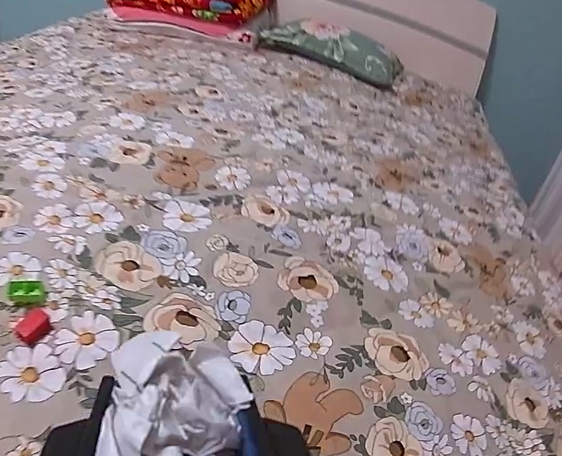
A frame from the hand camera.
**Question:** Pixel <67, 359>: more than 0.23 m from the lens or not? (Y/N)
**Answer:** Y

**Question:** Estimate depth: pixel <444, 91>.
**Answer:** 1.755 m

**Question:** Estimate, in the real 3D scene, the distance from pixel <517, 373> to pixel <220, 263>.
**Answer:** 0.480 m

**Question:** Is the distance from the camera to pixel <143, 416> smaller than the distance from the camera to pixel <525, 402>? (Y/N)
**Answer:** Y

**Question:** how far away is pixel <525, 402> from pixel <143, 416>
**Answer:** 0.630 m

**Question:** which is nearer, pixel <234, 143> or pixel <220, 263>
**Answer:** pixel <220, 263>

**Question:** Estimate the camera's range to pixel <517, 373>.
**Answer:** 0.580 m

